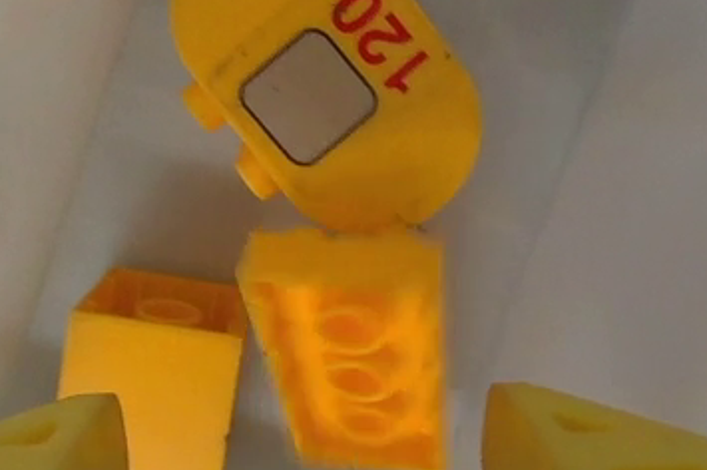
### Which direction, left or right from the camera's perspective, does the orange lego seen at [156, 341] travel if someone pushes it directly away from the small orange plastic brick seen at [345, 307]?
left

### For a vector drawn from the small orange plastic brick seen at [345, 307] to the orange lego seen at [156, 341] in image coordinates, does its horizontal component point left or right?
left

